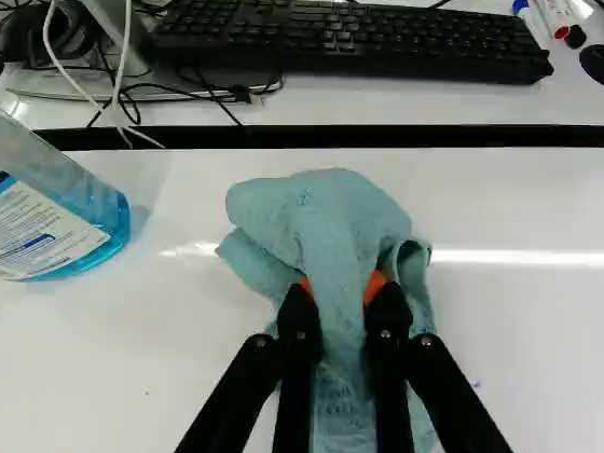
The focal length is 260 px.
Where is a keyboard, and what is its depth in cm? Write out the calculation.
Position in the image: (354, 39)
Edges: (156, 29), (540, 49)
Apparent span = √((540 - 156)² + (49 - 29)²) = 385 px
Actual span ≈ 43.4 cm
Distance = focal length × actual span / apparent span = 260 × 43.4 / 385 = 29.3 cm
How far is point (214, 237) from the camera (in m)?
0.229
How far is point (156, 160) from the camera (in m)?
0.263
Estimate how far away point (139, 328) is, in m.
0.199
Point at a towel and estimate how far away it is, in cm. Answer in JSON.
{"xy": [327, 227], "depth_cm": 12.4}
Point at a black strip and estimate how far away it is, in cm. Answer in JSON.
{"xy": [325, 136], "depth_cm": 27.5}
